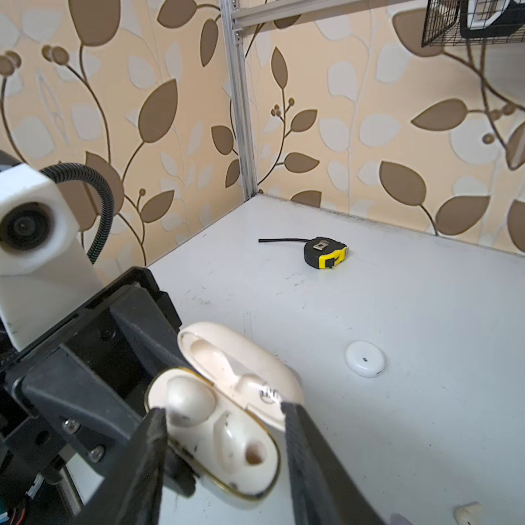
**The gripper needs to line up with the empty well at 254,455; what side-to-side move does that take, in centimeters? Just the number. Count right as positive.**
1.0

